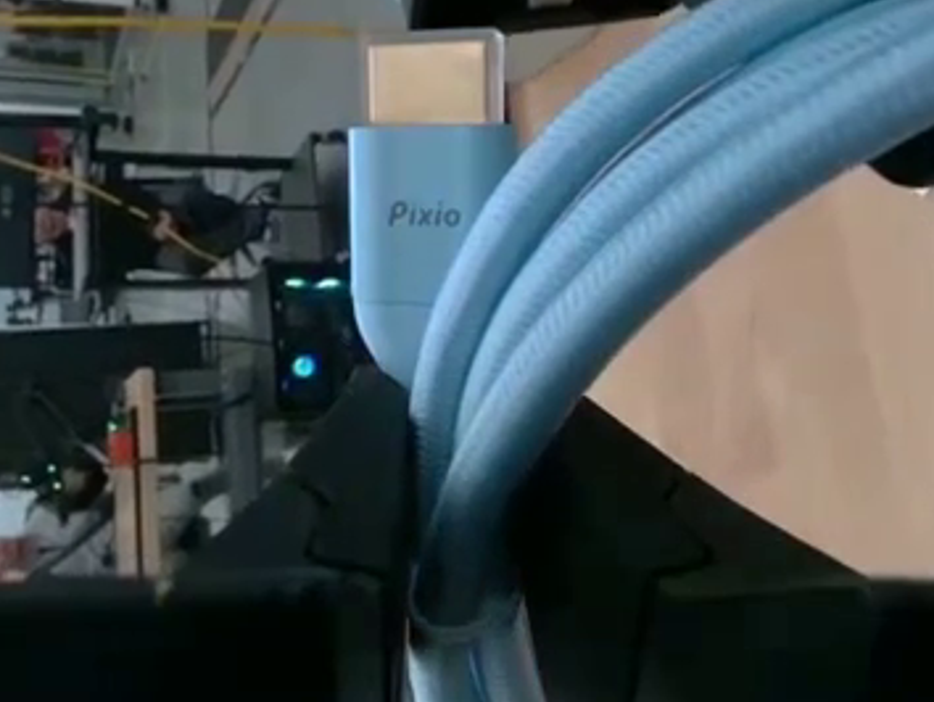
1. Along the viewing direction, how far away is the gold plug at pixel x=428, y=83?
3.9 in
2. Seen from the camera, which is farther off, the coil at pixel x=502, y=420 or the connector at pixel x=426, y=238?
The connector
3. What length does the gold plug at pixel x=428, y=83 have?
0.6 in
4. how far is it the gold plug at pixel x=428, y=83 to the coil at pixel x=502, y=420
1.7 in
